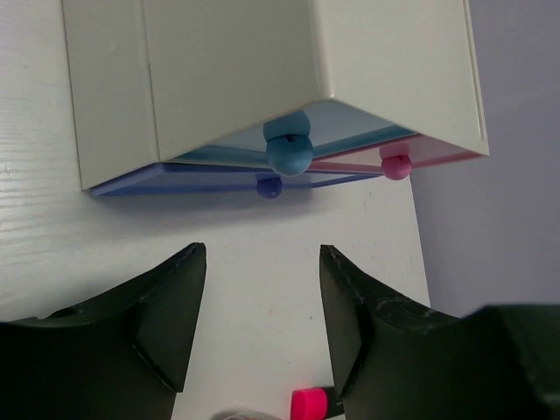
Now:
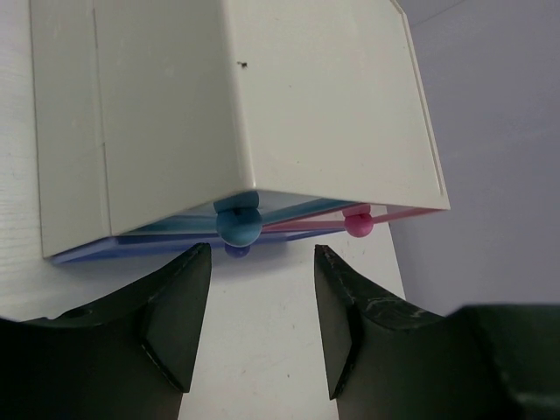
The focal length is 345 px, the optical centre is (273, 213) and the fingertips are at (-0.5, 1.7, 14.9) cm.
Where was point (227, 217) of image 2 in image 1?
[280, 144]
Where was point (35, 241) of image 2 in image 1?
[73, 173]
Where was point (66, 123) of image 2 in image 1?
[103, 47]
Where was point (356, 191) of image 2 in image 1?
[415, 119]
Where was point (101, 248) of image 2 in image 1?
[145, 178]
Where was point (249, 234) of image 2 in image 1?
[301, 162]
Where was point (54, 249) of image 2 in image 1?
[93, 181]
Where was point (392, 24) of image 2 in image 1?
out of view
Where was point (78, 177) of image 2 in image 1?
[118, 103]
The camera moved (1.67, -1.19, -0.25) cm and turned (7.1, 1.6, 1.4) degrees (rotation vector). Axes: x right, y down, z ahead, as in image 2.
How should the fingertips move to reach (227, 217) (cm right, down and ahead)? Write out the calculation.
Same point in image 1: (280, 144)
Lens distortion: small
With the camera's turn undone = (280, 144) rotated by (-7.1, -1.6, -1.4) degrees = (269, 188)
Disparity in x = 269 - 227 = 42 px
Pixels from centre = 269 - 273 = -4 px
Depth = (focal length * move right - pixels from centre * move ahead) / disparity = (345 * 1.67 - (-4) * (-0.25)) / 42 = (576.15 - 1) / 42 = 575.15 / 42 = 13.7 cm
Right of the camera = (x - centre x) * depth / focal length = (227 - 273) * 13.7 / 345 = -1.8 cm
Down from the camera = (y - centre y) * depth / focal length = (217 - 213) * 13.7 / 345 = 0.2 cm
From the fingertips = (right, down, depth) - fingertips = (-1.8, 0.2, 13.7) - (-0.5, 1.7, 14.9) = (-1.3, -1.5, -1.2) cm
Between the fingers? no
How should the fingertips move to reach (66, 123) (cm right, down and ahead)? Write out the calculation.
Same point in image 1: (103, 47)
Lens distortion: small
With the camera's turn undone = (103, 47) rotated by (-7.1, -1.6, -1.4) degrees = (96, 99)
Disparity in x = 96 - 66 = 30 px
Pixels from centre = 96 - 273 = -177 px
Depth = (focal length * move right - pixels from centre * move ahead) / disparity = (345 * 1.67 - (-177) * (-0.25)) / 30 = (576.15 - 44.25) / 30 = 531.9 / 30 = 17.7 cm
Right of the camera = (x - centre x) * depth / focal length = (66 - 273) * 17.7 / 345 = -10.6 cm
Down from the camera = (y - centre y) * depth / focal length = (123 - 213) * 17.7 / 345 = -4.6 cm
From the fingertips = (right, down, depth) - fingertips = (-10.6, -4.6, 17.7) - (-0.5, 1.7, 14.9) = (-10.1, -6.3, 2.8) cm
Between the fingers? no
